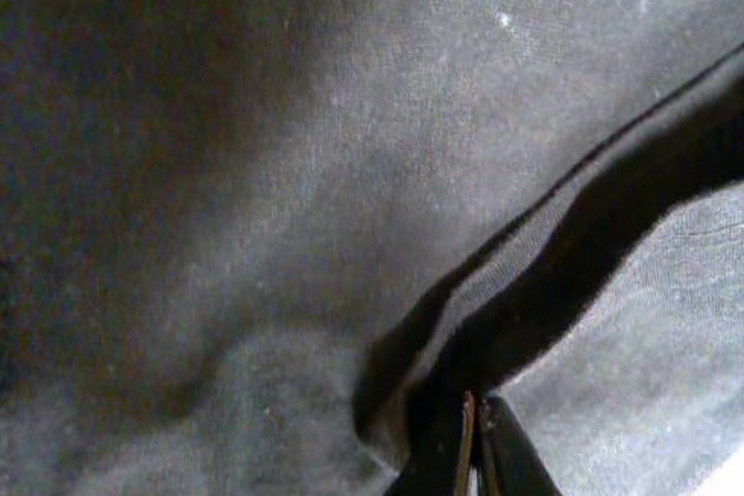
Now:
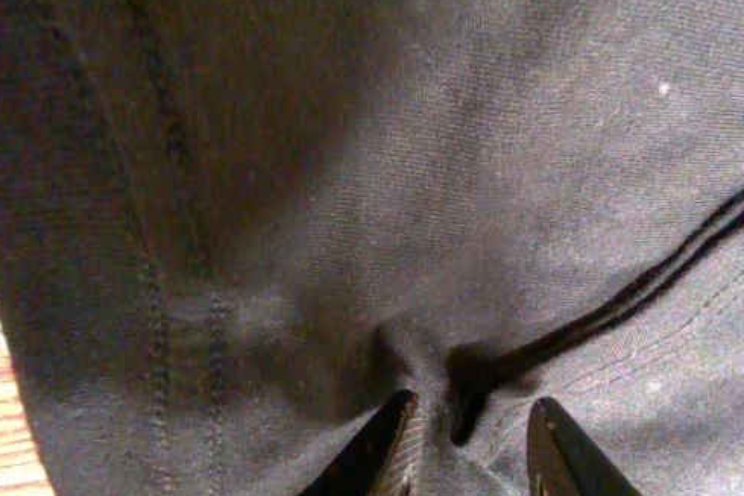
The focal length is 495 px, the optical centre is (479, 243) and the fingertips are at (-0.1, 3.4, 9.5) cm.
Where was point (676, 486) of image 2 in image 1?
[566, 450]
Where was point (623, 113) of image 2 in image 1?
[466, 44]
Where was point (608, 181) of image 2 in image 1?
[459, 120]
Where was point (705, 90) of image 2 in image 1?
[546, 25]
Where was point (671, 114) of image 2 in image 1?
[516, 50]
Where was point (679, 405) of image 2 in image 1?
[569, 368]
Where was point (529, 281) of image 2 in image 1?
[388, 233]
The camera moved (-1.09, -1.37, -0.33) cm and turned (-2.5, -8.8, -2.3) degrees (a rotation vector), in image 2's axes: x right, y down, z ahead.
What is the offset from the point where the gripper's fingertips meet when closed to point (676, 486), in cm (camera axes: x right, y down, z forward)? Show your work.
In image 1: (566, 450)
Lens distortion: small
Without the rotation = (566, 450) rotated by (2.5, 8.8, 2.3) degrees = (637, 437)
Parallax in y = 437 − 486 = -49 px
Pixels from centre = 437 − 243 = 194 px
Depth = (focal length × move down − pixels from centre × move ahead) / parallax = (495 × (-1.37) − 194 × (-0.33)) / (-49) = (-678.15 − (-64.02)) / (-49) = -614.13 / (-49) = 12.5 cm
Right of the camera = (x − centre x) × depth / focal length = (676 − 479) × 12.5 / 495 = 5.0 cm
Down from the camera = (y − centre y) × depth / focal length = (486 − 243) × 12.5 / 495 = 6.1 cm
Offset = (right, down, depth) − fingertips = (5.0, 6.1, 12.5) − (-0.1, 3.4, 9.5) = (5.1, 2.7, 3.0) cm
Would closing now pinch that exact spot? no
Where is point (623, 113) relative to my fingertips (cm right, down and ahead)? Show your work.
In image 1: (466, 44)
Lens distortion: small
Without the rotation = (466, 44) rotated by (2.5, 8.8, 2.3) degrees = (552, 18)
Parallax in y = 18 − 113 = -95 px
Pixels from centre = 18 − 243 = -225 px
Depth = (focal length × move down − pixels from centre × move ahead) / parallax = (495 × (-1.37) − (-225) × (-0.33)) / (-95) = (-678.15 − 74.25) / (-95) = -752.4 / (-95) = 7.9 cm
Right of the camera = (x − centre x) × depth / focal length = (623 − 479) × 7.9 / 495 = 2.3 cm
Down from the camera = (y − centre y) × depth / focal length = (113 − 243) × 7.9 / 495 = -2.1 cm
Offset = (right, down, depth) − fingertips = (2.3, -2.1, 7.9) − (-0.1, 3.4, 9.5) = (2.4, -5.5, -1.6) cm
Would closing now pinch that exact spot? no
